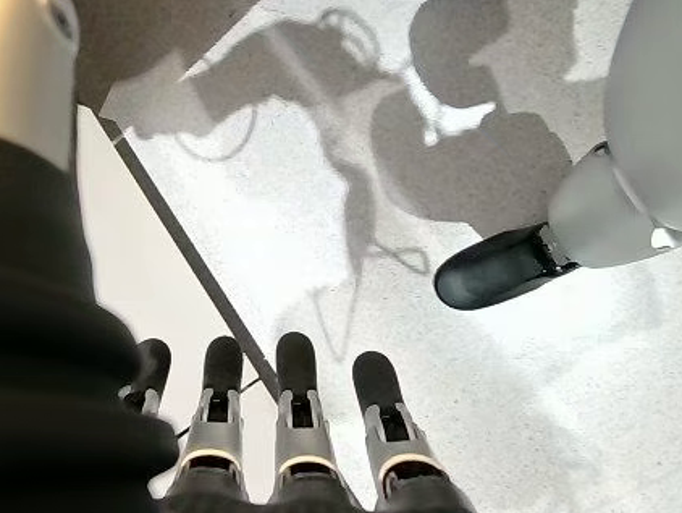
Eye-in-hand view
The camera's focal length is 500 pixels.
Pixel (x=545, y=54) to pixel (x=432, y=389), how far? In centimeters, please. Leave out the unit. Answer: 39.1
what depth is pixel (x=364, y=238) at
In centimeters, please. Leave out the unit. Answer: 64.0
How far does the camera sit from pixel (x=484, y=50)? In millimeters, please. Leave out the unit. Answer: 633
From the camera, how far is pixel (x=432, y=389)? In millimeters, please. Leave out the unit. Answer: 626
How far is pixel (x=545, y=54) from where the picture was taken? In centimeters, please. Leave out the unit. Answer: 62.5
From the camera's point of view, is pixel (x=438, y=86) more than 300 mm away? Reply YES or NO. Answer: YES.
